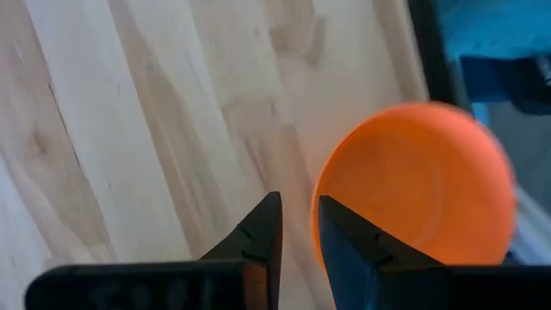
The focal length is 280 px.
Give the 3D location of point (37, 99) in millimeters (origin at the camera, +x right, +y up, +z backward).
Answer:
(-144, 35, -165)

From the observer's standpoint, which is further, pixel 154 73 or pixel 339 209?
pixel 154 73

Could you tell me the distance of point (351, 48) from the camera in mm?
192

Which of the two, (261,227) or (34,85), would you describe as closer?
(261,227)

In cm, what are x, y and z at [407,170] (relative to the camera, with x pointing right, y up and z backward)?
(9.3, -0.9, -20.0)

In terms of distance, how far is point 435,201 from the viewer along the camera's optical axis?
202 millimetres

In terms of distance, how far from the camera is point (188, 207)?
0.601 feet

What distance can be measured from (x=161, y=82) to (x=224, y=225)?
0.331 feet

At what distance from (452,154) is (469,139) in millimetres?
15

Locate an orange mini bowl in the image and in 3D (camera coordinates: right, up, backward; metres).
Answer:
(414, 182), at (0.099, -0.018, -0.201)

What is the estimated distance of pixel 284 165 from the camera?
0.19 metres

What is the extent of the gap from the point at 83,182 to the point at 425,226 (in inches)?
9.28

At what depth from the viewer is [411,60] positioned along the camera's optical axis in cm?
20.0

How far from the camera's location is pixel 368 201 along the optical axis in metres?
0.20

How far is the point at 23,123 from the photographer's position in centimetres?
16.5

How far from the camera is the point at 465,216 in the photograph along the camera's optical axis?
0.19m

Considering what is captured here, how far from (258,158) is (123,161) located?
8.6cm
